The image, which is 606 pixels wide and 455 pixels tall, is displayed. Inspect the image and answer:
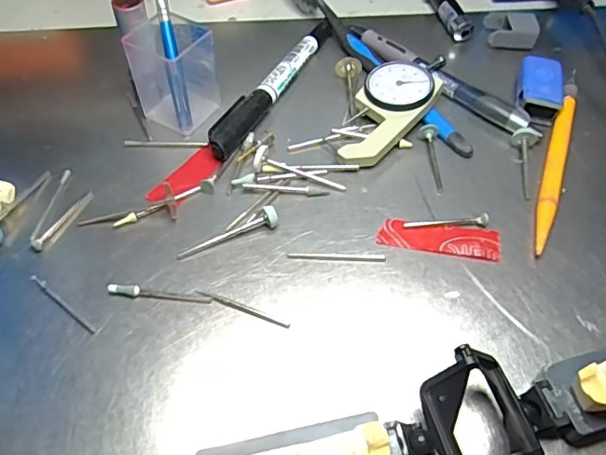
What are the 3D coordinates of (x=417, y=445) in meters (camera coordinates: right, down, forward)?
(0.039, 0.075, 0.179)

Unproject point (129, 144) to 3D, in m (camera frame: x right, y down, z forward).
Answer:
(-0.092, -0.044, 0.277)

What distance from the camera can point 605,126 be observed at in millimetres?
297

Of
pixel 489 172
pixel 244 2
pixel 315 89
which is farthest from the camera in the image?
pixel 244 2

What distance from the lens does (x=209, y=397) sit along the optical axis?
19.7 cm

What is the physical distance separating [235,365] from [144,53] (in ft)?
0.558

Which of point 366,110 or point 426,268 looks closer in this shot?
point 426,268

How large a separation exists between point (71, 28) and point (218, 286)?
0.765 ft

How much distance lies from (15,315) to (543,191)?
246 mm

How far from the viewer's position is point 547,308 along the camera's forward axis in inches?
8.72

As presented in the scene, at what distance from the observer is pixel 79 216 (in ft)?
0.822

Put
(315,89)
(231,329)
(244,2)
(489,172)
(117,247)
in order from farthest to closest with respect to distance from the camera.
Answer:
(244,2)
(315,89)
(489,172)
(117,247)
(231,329)

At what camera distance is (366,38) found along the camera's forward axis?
0.326 metres

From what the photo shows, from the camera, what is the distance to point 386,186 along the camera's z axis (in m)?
0.263

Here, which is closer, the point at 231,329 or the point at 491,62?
the point at 231,329

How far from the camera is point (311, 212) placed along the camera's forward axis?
9.88 inches

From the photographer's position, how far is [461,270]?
0.230 m

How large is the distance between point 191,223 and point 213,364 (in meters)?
0.072

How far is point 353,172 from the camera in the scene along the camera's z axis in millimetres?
268

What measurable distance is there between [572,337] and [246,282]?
137 mm

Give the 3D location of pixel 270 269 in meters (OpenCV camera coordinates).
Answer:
(-0.014, 0.019, 0.231)

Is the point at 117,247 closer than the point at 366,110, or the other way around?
the point at 117,247

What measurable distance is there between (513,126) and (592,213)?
2.43 inches
